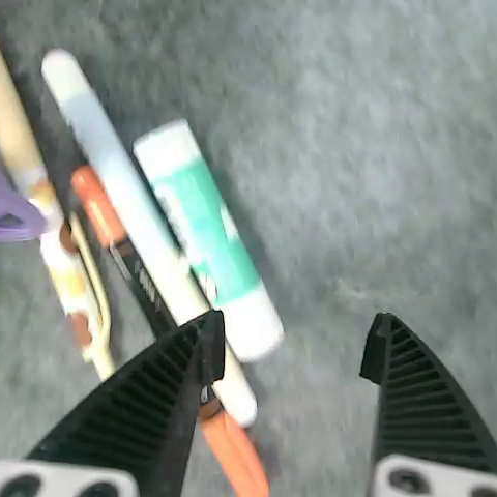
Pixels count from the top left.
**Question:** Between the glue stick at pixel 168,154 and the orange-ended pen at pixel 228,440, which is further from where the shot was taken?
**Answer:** orange-ended pen

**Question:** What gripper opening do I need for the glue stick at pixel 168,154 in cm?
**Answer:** 2.1

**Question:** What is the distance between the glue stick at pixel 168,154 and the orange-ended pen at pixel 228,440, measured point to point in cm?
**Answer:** 11.1

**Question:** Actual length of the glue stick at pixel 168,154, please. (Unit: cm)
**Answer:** 8.9

